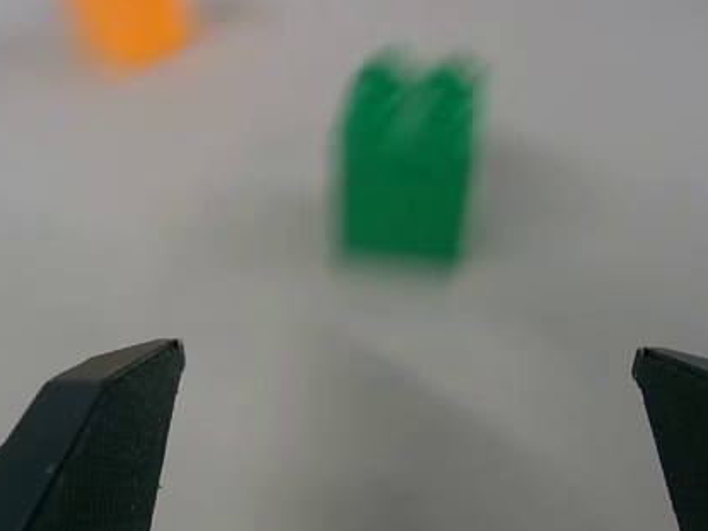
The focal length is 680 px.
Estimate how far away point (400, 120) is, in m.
0.16
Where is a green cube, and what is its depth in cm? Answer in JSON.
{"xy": [406, 130], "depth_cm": 15.5}
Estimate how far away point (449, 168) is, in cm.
15.5
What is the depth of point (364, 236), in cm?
17.2
